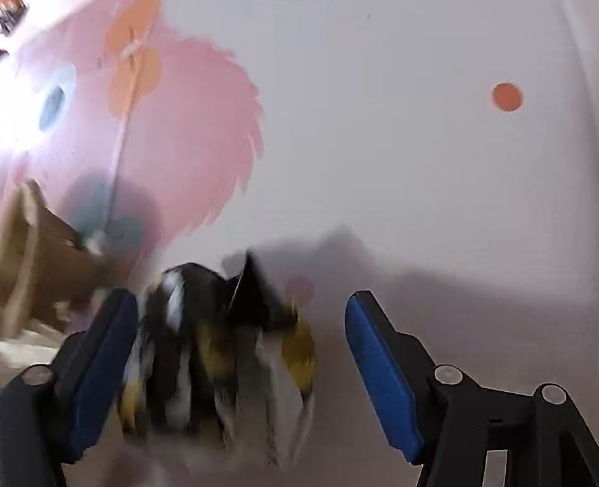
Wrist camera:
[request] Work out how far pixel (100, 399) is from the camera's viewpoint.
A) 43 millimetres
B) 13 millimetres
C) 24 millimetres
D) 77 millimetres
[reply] D) 77 millimetres
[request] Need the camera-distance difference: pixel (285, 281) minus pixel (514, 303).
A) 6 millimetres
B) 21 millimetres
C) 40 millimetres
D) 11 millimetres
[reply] C) 40 millimetres
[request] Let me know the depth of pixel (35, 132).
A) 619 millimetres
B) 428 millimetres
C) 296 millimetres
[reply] C) 296 millimetres
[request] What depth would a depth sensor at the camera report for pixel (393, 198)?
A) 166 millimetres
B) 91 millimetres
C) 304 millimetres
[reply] A) 166 millimetres
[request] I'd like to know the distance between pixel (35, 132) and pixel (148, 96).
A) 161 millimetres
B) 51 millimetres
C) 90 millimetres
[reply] A) 161 millimetres
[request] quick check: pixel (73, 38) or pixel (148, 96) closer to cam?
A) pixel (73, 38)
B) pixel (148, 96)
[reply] B) pixel (148, 96)
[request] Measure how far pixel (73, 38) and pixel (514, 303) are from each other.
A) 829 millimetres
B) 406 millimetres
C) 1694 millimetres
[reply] B) 406 millimetres
